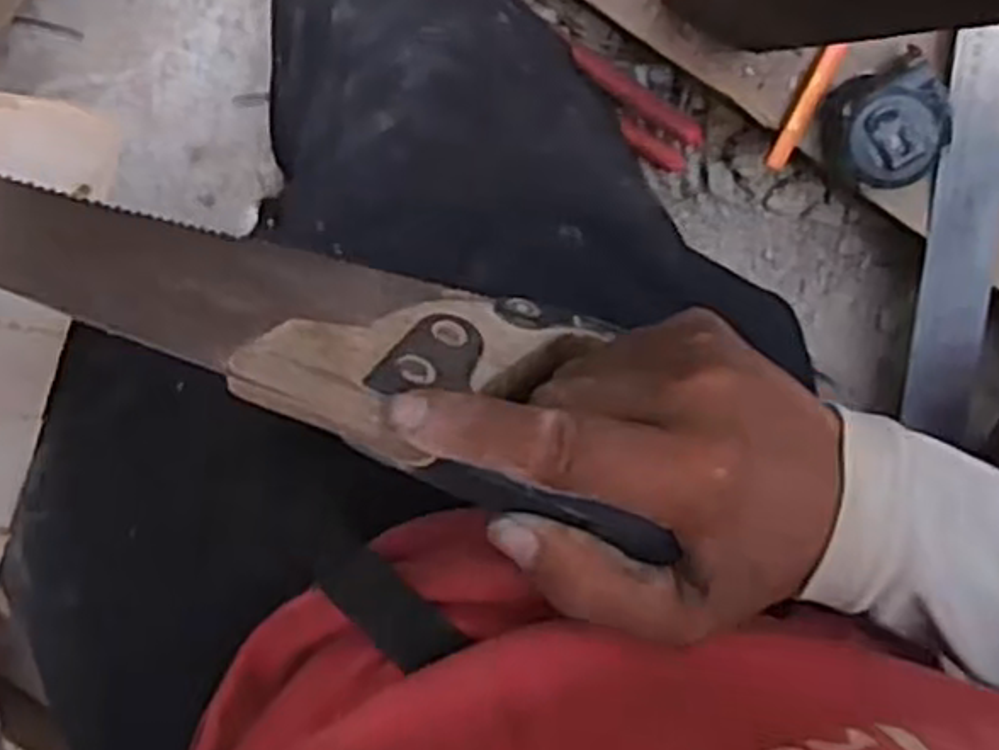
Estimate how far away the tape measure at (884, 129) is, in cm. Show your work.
Edges: (898, 56), (898, 188)
Real size ≈ 7.4 cm
Size in the image = 188 - 56 = 132 px
Focal length ≈ 1130 px
Distance from the camera = focal length × real size / size in the image = 1130 × 7.4 / 132 = 63.3 cm
